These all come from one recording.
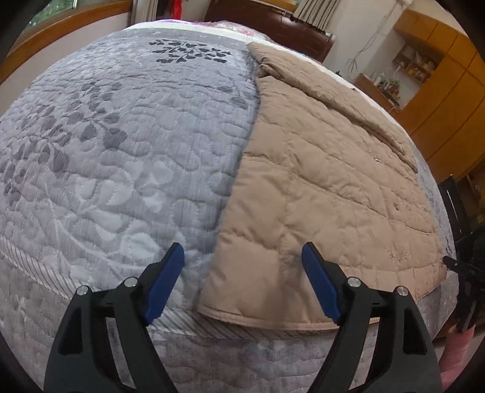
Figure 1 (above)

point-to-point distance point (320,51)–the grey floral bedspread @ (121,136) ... 294.8 centimetres
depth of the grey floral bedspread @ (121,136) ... 12.6 centimetres
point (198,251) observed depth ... 11.1 centimetres
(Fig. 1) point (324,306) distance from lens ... 7.1 centimetres
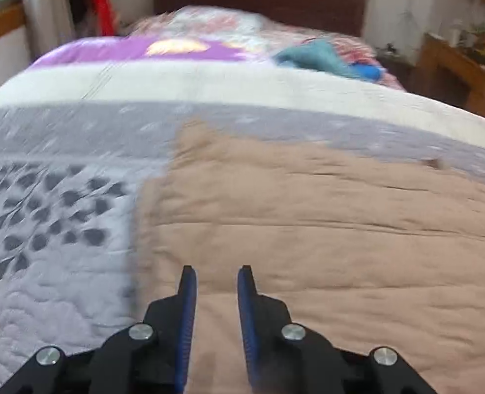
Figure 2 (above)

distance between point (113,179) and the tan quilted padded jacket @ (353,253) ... 24.0 centimetres
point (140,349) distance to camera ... 6.6 centimetres
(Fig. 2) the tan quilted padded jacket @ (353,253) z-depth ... 22.4 centimetres
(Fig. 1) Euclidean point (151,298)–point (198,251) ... 5.0 centimetres
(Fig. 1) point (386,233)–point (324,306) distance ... 14.0 centimetres
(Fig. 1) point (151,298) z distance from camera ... 6.3 centimetres
